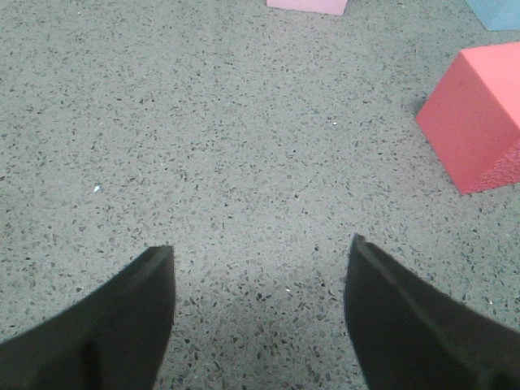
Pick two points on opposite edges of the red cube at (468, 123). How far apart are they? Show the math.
Actual span ≈ 8.3 cm
Opposite edges: (468, 48), (468, 192)
Span in pixels = 192 - 48 = 144 px
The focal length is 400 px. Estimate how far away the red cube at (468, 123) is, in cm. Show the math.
Depth = focal length * actual span / span in pixels = 400 * 8.3 / 144 = 23.1 cm
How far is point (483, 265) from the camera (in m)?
0.221
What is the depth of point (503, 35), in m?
0.337
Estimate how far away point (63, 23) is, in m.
0.284
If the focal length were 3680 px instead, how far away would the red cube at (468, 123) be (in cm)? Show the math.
Depth = focal length * actual span / span in pixels = 3680 * 8.3 / 144 = 212.1 cm
